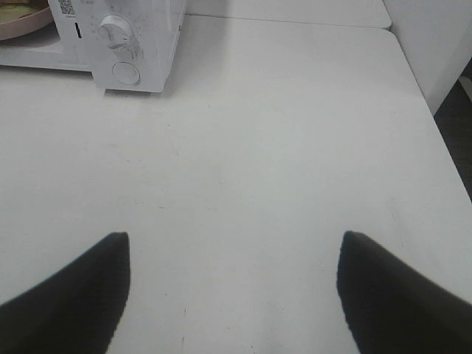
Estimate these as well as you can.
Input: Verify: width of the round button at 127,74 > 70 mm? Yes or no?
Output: No.
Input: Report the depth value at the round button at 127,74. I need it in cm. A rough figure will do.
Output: 49 cm.
